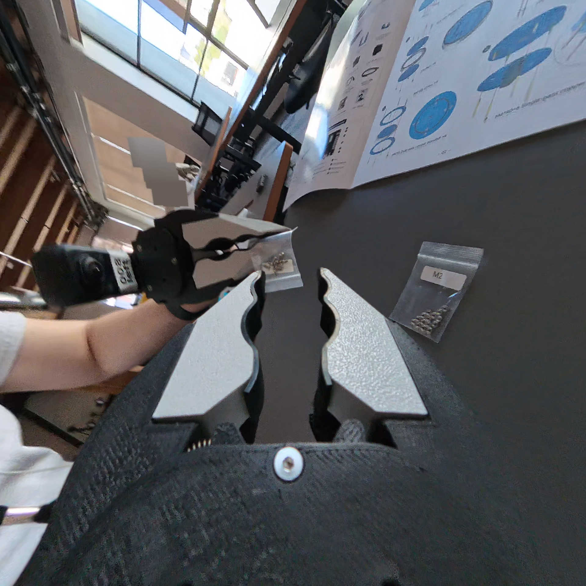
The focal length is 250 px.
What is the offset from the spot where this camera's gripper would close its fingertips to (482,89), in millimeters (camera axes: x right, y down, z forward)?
(141, -136, 28)

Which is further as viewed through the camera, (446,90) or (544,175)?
(446,90)

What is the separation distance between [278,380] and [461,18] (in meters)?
0.391

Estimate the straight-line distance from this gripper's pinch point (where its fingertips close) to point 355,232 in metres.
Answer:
0.130

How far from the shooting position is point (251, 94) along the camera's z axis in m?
1.408

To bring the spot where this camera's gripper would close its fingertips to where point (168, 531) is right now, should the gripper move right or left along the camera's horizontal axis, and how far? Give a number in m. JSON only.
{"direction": "left", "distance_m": 0.019}

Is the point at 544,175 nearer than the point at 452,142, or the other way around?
the point at 544,175

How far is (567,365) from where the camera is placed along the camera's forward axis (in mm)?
108

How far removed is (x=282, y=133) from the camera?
6.824 ft

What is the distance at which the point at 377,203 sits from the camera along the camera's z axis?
23.9cm

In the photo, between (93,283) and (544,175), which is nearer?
(544,175)

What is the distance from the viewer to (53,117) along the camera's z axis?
14.953ft

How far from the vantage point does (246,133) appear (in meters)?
1.770

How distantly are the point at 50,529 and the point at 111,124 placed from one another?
6.739 metres

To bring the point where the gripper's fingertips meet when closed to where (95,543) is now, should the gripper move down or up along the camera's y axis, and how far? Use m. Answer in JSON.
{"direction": "down", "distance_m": 0.054}

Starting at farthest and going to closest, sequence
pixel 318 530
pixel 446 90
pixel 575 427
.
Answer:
pixel 446 90 → pixel 575 427 → pixel 318 530

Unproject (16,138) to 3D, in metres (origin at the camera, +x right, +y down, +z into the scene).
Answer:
(-4.289, -2.394, 3.807)

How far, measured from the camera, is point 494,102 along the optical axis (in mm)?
171

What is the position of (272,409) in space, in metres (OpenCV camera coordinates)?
(-0.024, 0.132, 0.279)

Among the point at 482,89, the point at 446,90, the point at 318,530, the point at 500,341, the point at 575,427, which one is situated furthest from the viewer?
the point at 446,90

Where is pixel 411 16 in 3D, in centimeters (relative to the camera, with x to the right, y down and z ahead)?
(13.5, -31.6, 28.1)

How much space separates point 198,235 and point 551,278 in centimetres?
24.3

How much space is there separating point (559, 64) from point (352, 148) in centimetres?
17.4

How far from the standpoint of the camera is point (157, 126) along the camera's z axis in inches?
173.44

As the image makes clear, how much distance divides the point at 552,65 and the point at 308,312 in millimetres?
247

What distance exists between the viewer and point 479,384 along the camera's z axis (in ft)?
0.432

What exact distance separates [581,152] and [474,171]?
0.165 feet
